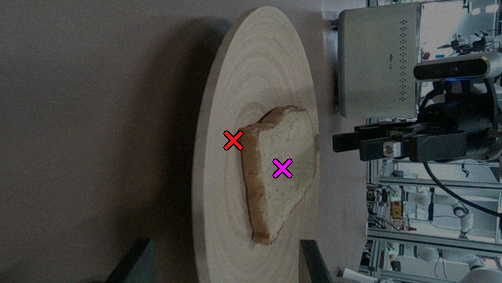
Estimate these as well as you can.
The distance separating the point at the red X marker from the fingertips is 15.6 cm.
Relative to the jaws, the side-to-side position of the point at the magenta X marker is 4.5 cm right.
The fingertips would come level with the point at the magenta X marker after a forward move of 20.1 cm.
